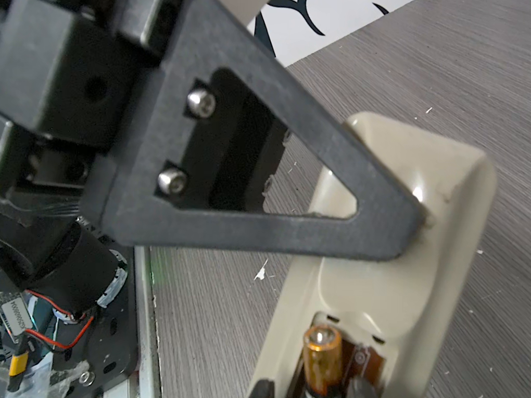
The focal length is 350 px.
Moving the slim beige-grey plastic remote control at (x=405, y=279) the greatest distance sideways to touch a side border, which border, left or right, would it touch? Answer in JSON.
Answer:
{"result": "left"}
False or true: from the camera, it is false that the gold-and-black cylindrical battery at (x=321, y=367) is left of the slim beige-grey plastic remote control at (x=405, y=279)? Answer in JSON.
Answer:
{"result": "false"}
